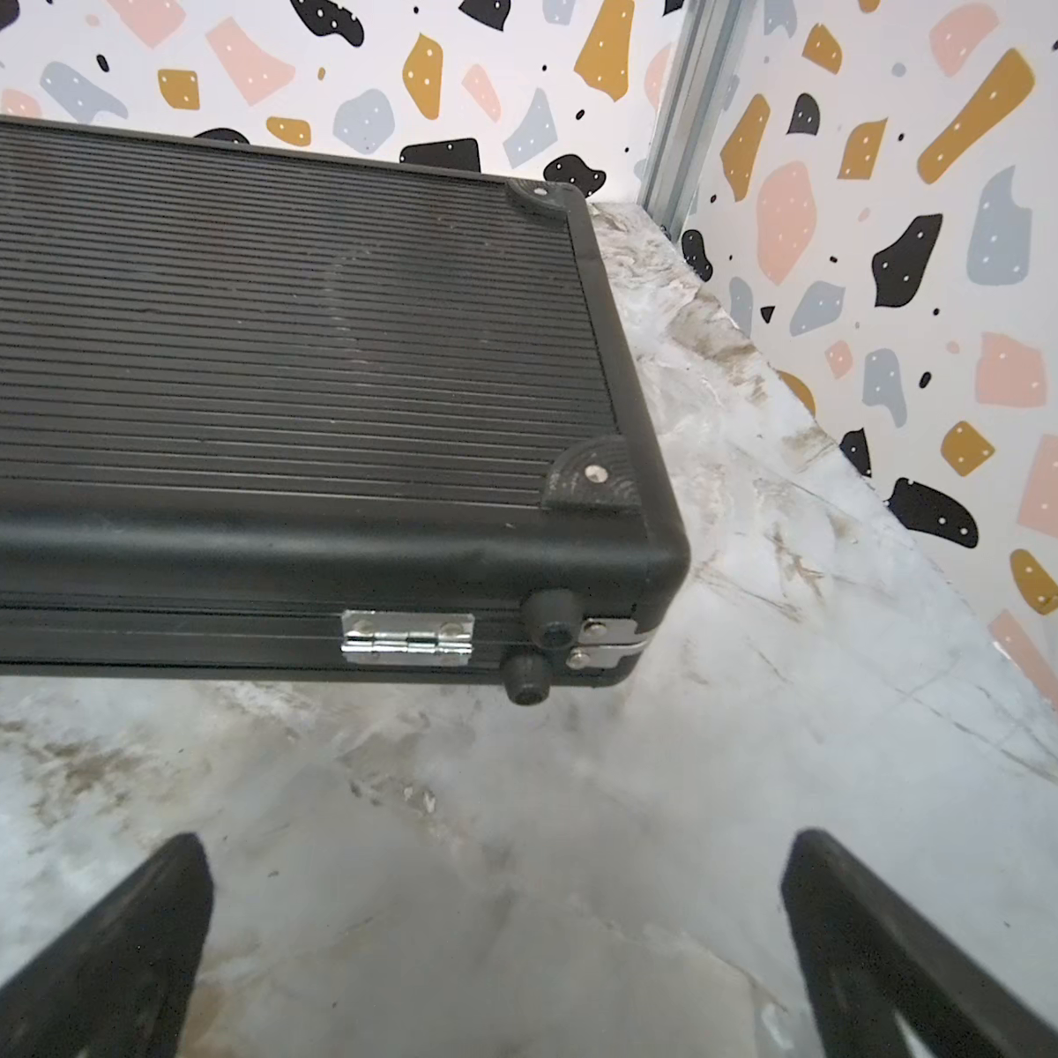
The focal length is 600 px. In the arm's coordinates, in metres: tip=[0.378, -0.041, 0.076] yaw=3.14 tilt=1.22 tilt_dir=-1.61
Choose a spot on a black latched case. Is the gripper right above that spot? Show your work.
Black latched case: at (105, 398)
Where the gripper would land: (476, 950)
Gap right in the image ≈ -0.100 m
Gap up in the image ≈ 0.094 m
Image right, in the arm's axes = (cos(yaw), sin(yaw)) = (cos(3.14), sin(3.14)) = (-1.000, 0.002)
Image up, in the arm's axes = (-sin(yaw), cos(yaw)) = (-0.002, -1.000)
Move = gap right · image right + gap up · image up = -0.100 · (-1.000, 0.002) + 0.094 · (-0.002, -1.000) = (0.100, -0.094) m
Goal = tip + move = (0.378, -0.041) + (0.100, -0.094) = (0.478, -0.135) m
Length of the move = √(0.100² + (-0.094)²) = 0.137 m
Lined up (within 0.02 m)? 0.137 ≥ 0.02, so no
